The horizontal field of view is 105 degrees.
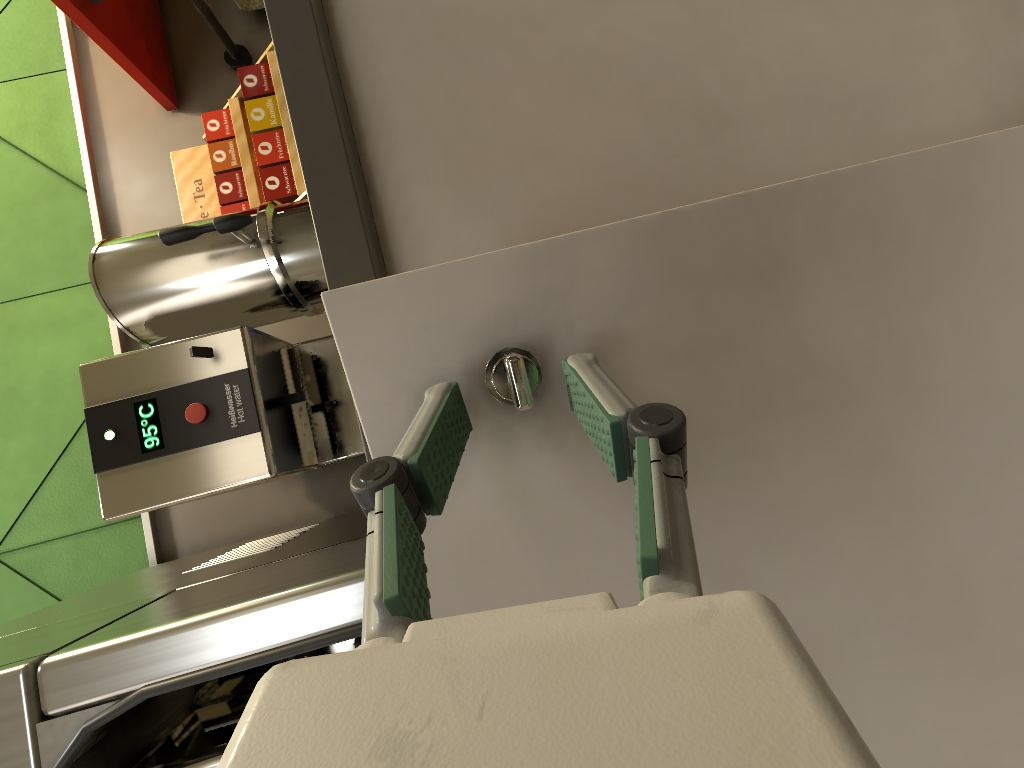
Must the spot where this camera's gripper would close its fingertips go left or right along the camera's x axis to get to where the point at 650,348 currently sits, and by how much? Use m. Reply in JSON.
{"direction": "right", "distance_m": 0.066}

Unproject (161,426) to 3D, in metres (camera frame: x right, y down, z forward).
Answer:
(-0.469, 0.057, 0.528)

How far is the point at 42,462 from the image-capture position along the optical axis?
89.6 cm

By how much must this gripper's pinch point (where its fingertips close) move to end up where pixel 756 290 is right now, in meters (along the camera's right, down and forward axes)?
(0.118, -0.055, 0.036)

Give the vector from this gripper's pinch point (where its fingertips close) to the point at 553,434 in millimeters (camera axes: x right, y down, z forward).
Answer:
(19, 16, 36)

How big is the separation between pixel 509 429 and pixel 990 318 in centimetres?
26.0

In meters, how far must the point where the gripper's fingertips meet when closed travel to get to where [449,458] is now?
0.034

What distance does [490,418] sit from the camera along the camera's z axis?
19.0cm

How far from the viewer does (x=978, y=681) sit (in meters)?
0.239

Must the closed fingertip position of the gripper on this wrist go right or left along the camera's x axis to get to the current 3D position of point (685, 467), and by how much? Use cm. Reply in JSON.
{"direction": "right", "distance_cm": 4.9}

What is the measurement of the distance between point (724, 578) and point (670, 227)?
185 millimetres

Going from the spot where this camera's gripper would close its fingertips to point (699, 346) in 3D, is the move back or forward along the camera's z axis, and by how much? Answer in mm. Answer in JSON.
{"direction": "forward", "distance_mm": 37}

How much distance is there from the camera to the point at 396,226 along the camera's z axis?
0.353 meters

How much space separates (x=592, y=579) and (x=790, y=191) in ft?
0.706

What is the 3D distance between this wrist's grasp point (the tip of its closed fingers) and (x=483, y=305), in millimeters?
53

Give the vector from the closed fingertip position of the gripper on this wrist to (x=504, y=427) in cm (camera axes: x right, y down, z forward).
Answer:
(-0.5, 1.2, 3.3)

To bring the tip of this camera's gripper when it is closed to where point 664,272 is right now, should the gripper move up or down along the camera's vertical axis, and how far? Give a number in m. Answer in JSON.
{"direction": "up", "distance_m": 0.062}

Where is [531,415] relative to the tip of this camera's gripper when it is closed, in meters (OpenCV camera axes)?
(0.008, 0.006, 0.033)

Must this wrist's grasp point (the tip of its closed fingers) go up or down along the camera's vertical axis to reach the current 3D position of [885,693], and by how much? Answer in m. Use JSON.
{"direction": "down", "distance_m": 0.174}

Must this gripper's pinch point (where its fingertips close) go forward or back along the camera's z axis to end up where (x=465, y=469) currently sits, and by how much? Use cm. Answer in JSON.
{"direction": "forward", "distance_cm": 3.4}
